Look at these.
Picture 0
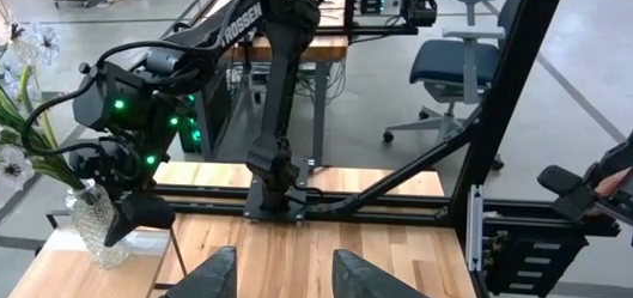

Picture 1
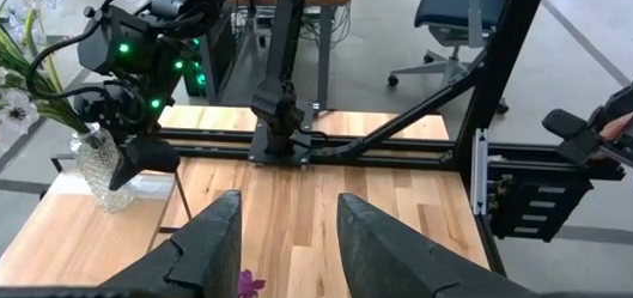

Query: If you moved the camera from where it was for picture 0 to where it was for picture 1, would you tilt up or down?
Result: Down
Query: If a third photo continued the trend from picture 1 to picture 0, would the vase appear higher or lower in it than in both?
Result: Lower
